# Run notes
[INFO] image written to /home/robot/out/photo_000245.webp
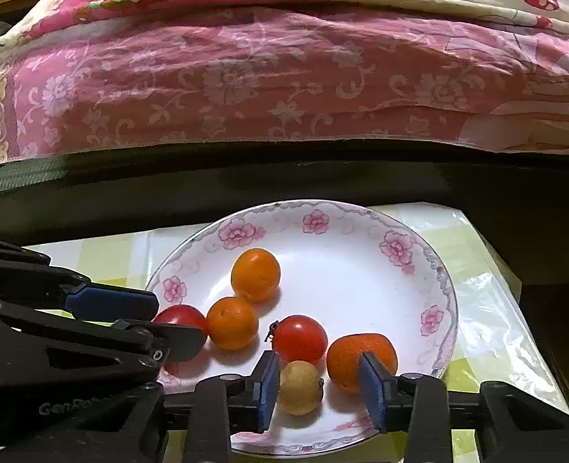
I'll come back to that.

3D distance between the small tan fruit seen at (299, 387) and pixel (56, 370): 11.5 cm
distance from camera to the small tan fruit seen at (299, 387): 16.5 cm
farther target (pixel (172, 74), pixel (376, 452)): pixel (172, 74)
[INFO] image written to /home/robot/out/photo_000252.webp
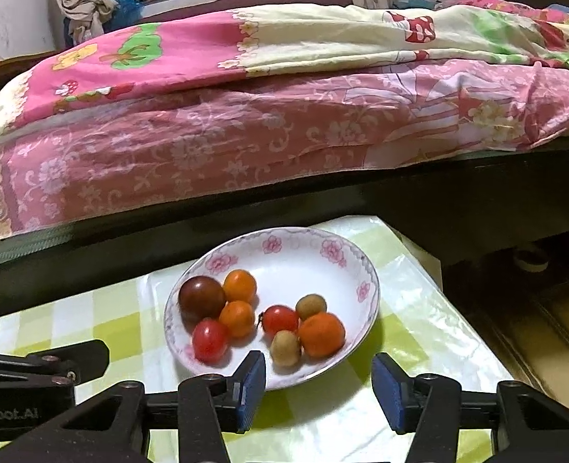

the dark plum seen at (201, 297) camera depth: 30.9 cm
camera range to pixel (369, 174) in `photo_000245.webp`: 30.1 cm
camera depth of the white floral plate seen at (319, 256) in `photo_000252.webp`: 36.4 cm
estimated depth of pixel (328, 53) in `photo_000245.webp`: 26.6 cm
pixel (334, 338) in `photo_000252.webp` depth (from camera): 26.6 cm
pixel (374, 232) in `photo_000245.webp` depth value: 25.4 cm
